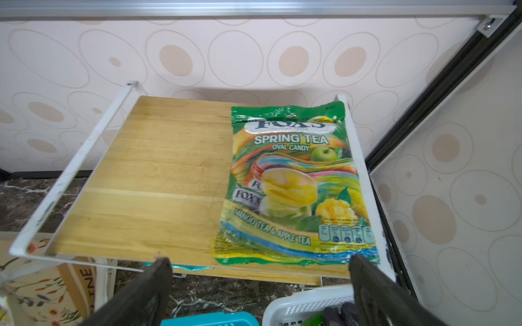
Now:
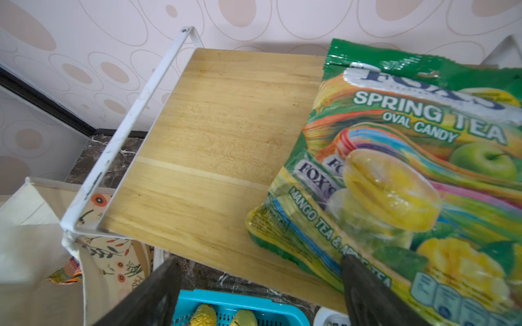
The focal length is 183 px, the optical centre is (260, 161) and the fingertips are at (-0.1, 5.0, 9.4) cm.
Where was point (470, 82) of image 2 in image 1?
[310, 115]
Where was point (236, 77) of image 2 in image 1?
[175, 119]
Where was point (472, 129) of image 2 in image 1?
[314, 141]
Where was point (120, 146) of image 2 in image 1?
[70, 180]
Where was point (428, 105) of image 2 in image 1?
[292, 134]
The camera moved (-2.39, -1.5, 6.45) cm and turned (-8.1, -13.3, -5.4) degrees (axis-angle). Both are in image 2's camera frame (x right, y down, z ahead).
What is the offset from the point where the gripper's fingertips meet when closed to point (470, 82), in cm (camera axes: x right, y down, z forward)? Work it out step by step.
In image 1: (310, 115)
Lens distortion: small
Corrected for the turn = (310, 115) rotated by (8.1, 13.3, 5.4) degrees = (370, 88)
Parallax in x = 370 - 470 = -100 px
Pixels from centre = 370 - 260 = 110 px
Depth = (focal length × move right - pixels from centre × move ahead) / parallax = (183 × (-2.39) - 110 × 6.45) / (-100) = (-437.37 - 709.5) / (-100) = -1146.87 / (-100) = 11.5 cm
Right of the camera ≈ 13.3 cm
Down from the camera ≈ -4.7 cm
Offset = (right, down, depth) - fingertips = (13.3, -4.7, 11.5) - (-0.1, 5.0, 9.4) = (13.4, -9.7, 2.1) cm
Between the fingers? no
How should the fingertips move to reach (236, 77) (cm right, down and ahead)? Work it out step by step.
In image 1: (175, 119)
Lens distortion: small, but non-square pixels can throw off triangulation
Depth ≈ 18.9 cm
Right of the camera ≈ -2.5 cm
Down from the camera ≈ -8.1 cm
Offset = (right, down, depth) - fingertips = (-2.5, -8.1, 18.9) - (-0.1, 5.0, 9.4) = (-2.4, -13.1, 9.5) cm
Between the fingers? no
